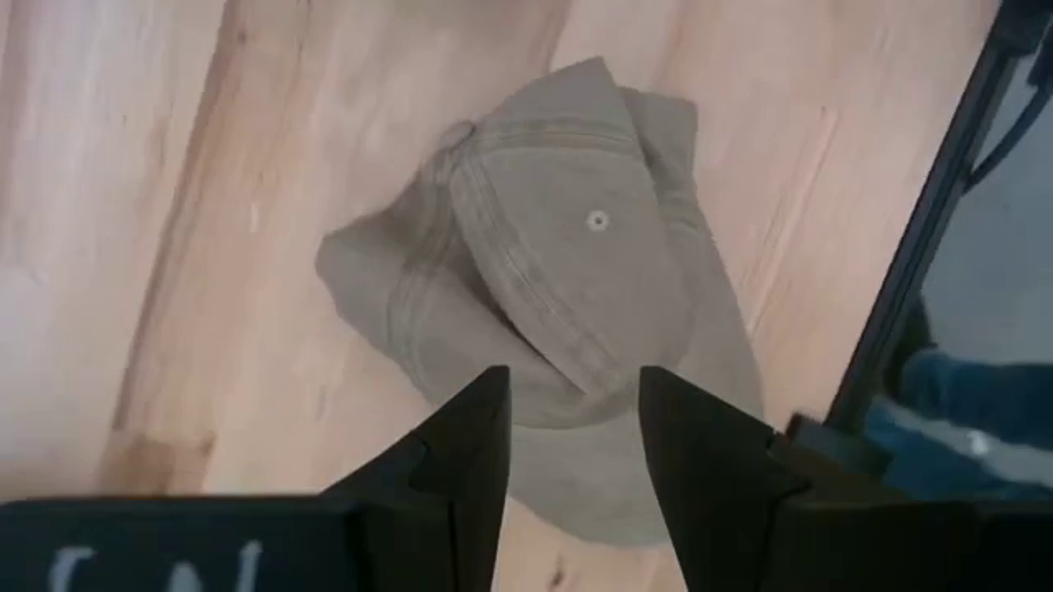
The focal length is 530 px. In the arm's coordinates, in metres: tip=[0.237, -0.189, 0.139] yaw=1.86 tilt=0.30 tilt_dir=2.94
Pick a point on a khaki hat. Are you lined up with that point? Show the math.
Khaki hat: at (535, 265)
Going straight down, the gripper lands at: (523, 332)
Gap right in the picture ≈ 0.005 m
Gap up in the picture ≈ 0.026 m
Picture right, in the arm's axes = (cos(yaw), sin(yaw)) = (cos(1.86), sin(1.86)) = (-0.285, 0.958)
Picture up, in the arm's axes = (-sin(yaw), cos(yaw)) = (-0.958, -0.285)
Move = gap right × picture right + gap up × picture up = 0.005 × (-0.285, 0.958) + 0.026 × (-0.958, -0.285) = (-0.026, -0.003) m
Goal = tip + move = (0.237, -0.189) + (-0.026, -0.003) = (0.211, -0.192) m
Distance to move = √((-0.026)² + (-0.003)²) = 0.026 m
Lined up (within 0.02 m)? 0.026 ≥ 0.02, so no
